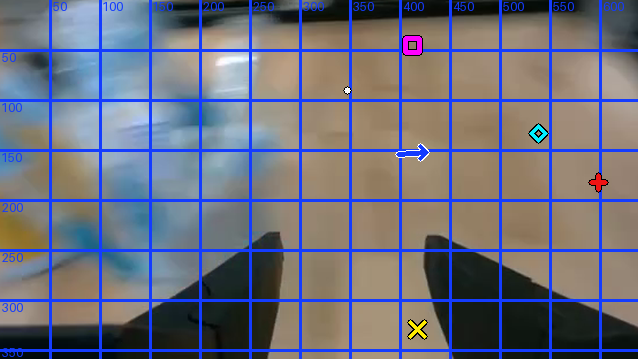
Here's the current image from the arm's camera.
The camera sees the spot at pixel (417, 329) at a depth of 0.254 meters.
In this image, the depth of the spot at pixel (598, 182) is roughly 0.335 meters.
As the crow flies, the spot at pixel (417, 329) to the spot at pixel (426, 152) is 0.185 meters.
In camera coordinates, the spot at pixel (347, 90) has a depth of 0.468 meters.
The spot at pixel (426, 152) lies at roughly 0.379 meters from the camera.
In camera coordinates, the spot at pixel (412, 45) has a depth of 0.539 meters.
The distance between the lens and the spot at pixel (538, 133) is 0.387 meters.
